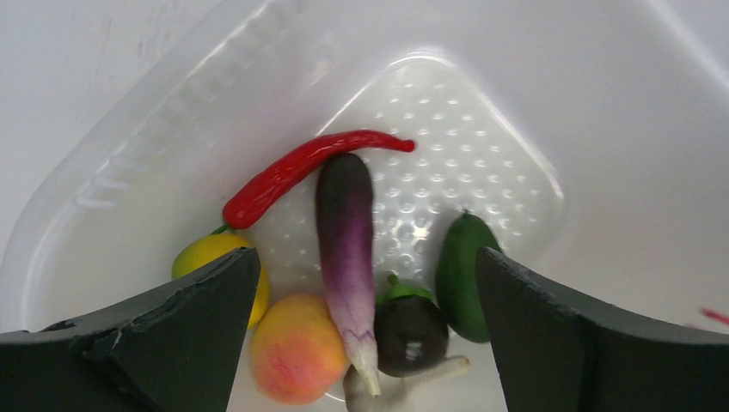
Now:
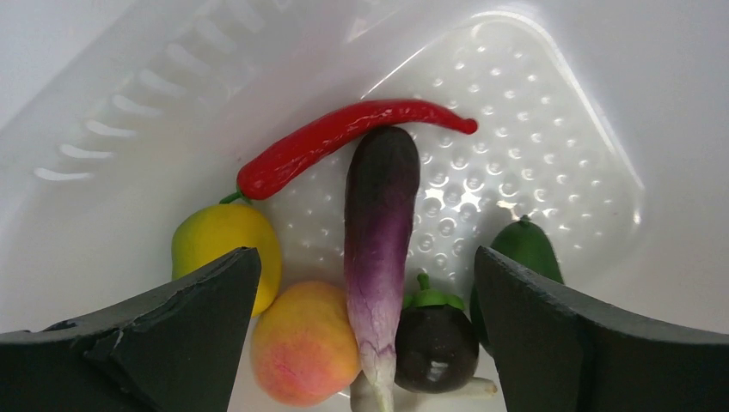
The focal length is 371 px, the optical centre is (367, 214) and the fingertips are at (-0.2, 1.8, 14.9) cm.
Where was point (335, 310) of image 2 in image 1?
[319, 311]
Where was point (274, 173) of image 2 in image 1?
[253, 203]
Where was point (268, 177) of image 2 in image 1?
[249, 207]
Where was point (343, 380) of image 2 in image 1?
[333, 371]
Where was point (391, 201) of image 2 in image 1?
[351, 209]
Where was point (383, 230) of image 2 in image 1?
[348, 234]
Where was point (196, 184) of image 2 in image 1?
[187, 222]
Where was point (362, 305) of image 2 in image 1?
[340, 300]
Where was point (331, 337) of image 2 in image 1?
[317, 332]
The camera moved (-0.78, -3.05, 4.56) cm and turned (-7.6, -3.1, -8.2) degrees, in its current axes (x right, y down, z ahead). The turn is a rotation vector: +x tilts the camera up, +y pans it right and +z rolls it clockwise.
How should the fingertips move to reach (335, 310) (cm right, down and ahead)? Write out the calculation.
Same point in image 1: (319, 311)
Lens distortion: small
Without the rotation = (319, 311) rotated by (7.6, 3.1, 8.2) degrees = (331, 253)
Shift in y = 253 − 310 = -57 px
Pixels from centre = 253 − 214 = 39 px
Depth = (focal length × move down − pixels from centre × move ahead) / shift = (371 × (-3.05) − 39 × 4.56) / (-57) = (-1131.55 − 177.84) / (-57) = -1309.39 / (-57) = 23.0 cm
Right of the camera = (x − centre x) × depth / focal length = (335 − 367) × 23.0 / 371 = -2.0 cm
Down from the camera = (y − centre y) × depth / focal length = (310 − 214) × 23.0 / 371 = 6.0 cm
From the fingertips = (right, down, depth) − fingertips = (-2.0, 6.0, 23.0) − (-0.2, 1.8, 14.9) = (-1.8, 4.2, 8.1) cm
Between the fingers? no
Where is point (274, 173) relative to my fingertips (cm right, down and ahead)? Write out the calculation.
Same point in image 1: (253, 203)
Lens distortion: small
Without the rotation = (253, 203) rotated by (7.6, 3.1, 8.2) degrees = (279, 139)
Shift in y = 139 − 173 = -34 px
Pixels from centre = 139 − 214 = -75 px
Depth = (focal length × move down − pixels from centre × move ahead) / shift = (371 × (-3.05) − (-75) × 4.56) / (-34) = (-1131.55 − (-342)) / (-34) = -789.55 / (-34) = 23.2 cm
Right of the camera = (x − centre x) × depth / focal length = (274 − 367) × 23.2 / 371 = -5.8 cm
Down from the camera = (y − centre y) × depth / focal length = (173 − 214) × 23.2 / 371 = -2.6 cm
From the fingertips = (right, down, depth) − fingertips = (-5.8, -2.6, 23.2) − (-0.2, 1.8, 14.9) = (-5.6, -4.4, 8.3) cm
Between the fingers? no
